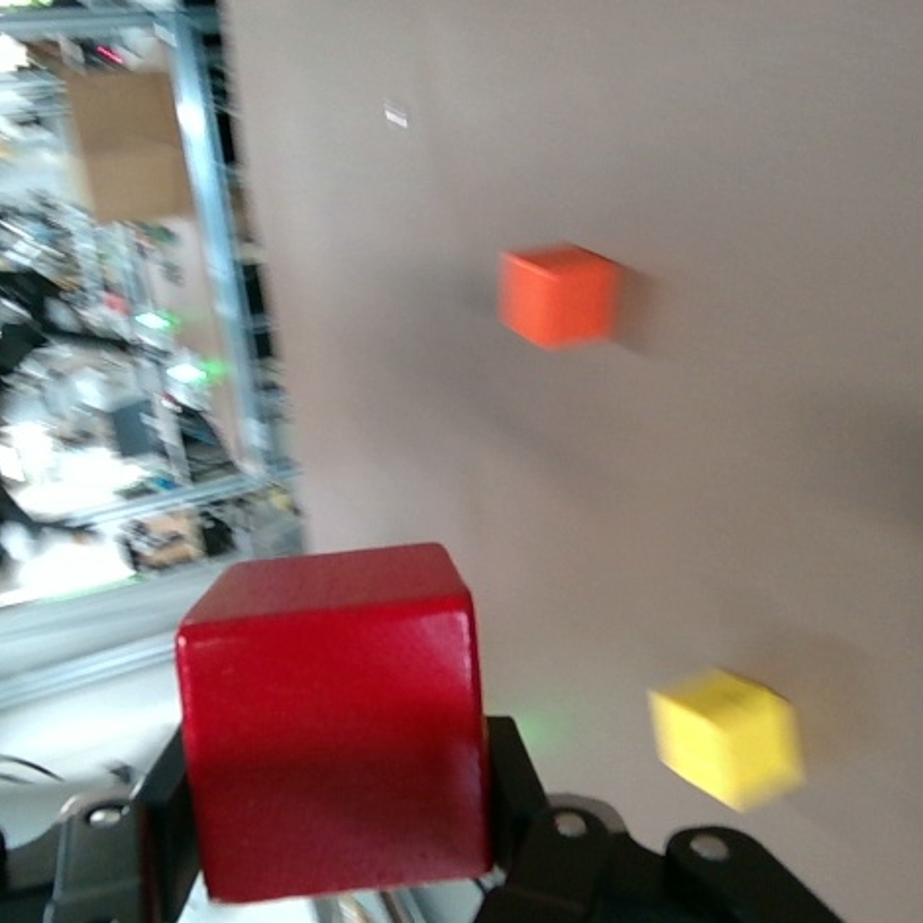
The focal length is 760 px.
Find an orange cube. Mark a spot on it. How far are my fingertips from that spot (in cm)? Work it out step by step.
Where the fingertips would meet: at (357, 751), depth ≈ 16.4 cm
Orange cube: at (556, 303), depth ≈ 45.9 cm
Forward = object depth − fingertip depth = 45.9 − 16.4 = 29.5 cm
Right of the fingertips ≈ 10.1 cm
Down from the fingertips ≈ -16.3 cm
Straight-line distance = √(forward² + right² + down²) = √(29.5² + 10.1² + (-16.3)²) = 35.2 cm
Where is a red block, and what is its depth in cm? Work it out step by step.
Pixel: (330, 678)
Edge pixels: (184, 739), (481, 708)
Size in pixels = √((481 − 184)² + (739 − 708)²) = 299 px
Actual size ≈ 5.2 cm
Distance = focal length × actual size ÷ size in pixels = 760 × 5.2 ÷ 299 = 13.2 cm
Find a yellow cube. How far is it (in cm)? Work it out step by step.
Pixel: (727, 735)
Edge pixels: (713, 669), (742, 810)
Size in pixels = √((742 − 713)² + (810 − 669)²) = 144 px
Actual size ≈ 7.8 cm
Distance = focal length × actual size ÷ size in pixels = 760 × 7.8 ÷ 144 = 41.2 cm
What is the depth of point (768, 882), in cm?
10.0
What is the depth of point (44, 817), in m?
0.77
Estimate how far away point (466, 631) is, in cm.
13.2
